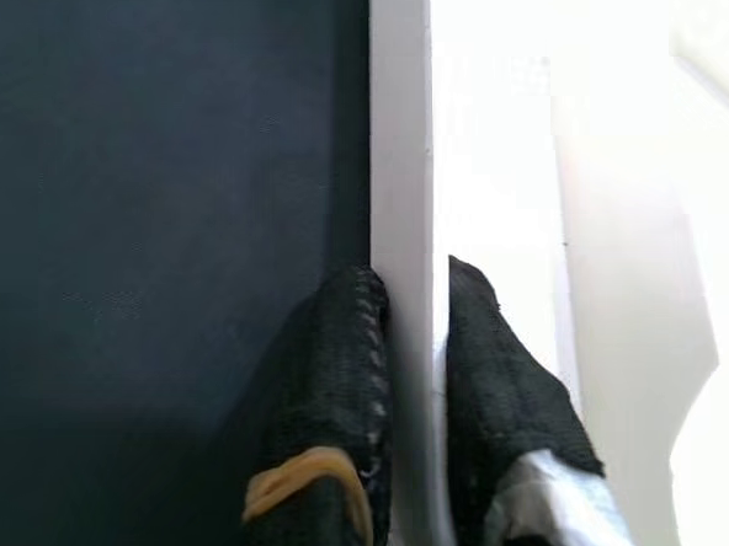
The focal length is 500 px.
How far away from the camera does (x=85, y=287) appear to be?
8.9 cm

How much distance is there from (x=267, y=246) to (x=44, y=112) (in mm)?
50

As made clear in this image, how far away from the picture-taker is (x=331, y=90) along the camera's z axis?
0.126 meters

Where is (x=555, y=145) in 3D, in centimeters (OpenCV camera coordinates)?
(6.7, -4.4, 17.4)

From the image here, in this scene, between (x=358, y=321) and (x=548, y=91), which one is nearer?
(x=358, y=321)

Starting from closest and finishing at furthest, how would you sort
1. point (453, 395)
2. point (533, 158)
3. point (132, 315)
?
1. point (453, 395)
2. point (132, 315)
3. point (533, 158)

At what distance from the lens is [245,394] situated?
0.312 ft

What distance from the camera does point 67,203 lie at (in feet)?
0.301

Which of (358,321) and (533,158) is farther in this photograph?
(533,158)

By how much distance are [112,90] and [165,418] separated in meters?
0.068

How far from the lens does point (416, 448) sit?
6.9cm

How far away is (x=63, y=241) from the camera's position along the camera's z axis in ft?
0.293

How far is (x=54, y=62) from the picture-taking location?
3.87 inches

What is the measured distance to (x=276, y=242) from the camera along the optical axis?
0.354 feet

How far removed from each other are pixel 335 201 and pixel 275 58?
0.039m

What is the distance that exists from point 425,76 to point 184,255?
0.057 m

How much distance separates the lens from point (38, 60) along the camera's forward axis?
9.7 centimetres

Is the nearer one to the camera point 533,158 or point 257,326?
point 257,326

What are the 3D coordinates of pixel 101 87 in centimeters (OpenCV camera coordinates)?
(-5.5, -3.8, 10.1)

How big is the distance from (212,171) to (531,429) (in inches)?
3.22

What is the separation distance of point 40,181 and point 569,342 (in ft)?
0.475

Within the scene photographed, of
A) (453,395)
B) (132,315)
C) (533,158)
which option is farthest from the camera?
(533,158)

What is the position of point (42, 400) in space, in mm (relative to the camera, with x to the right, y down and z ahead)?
(-53, 21, 81)
